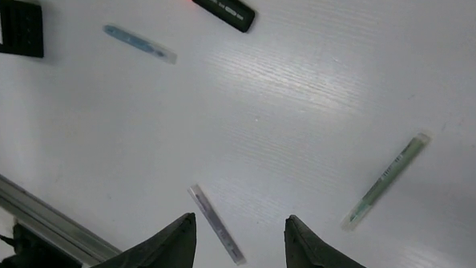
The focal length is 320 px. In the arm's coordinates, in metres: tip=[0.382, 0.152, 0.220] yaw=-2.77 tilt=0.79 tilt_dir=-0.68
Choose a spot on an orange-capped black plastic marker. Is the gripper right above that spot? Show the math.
Orange-capped black plastic marker: at (222, 4)
Spot straight below the gripper: (334, 162)
Gap right in the image ~ -0.120 m
Gap up in the image ~ 0.162 m
Image right, in the arm's axes = (cos(yaw), sin(yaw)) = (cos(-2.77), sin(-2.77)) = (-0.932, -0.363)
Image up, in the arm's axes = (-sin(yaw), cos(yaw)) = (0.363, -0.932)
Move = gap right * image right + gap up * image up = -0.120 * (-0.932, -0.363) + 0.162 * (0.363, -0.932) = (0.171, -0.107) m
Target = tip + move = (0.382, 0.152) + (0.171, -0.107) = (0.553, 0.045) m
Length of the move = sqrt(0.171**2 + (-0.107)**2) = 0.202 m
Lined up (within 0.02 m)? 0.202 >= 0.02, so no
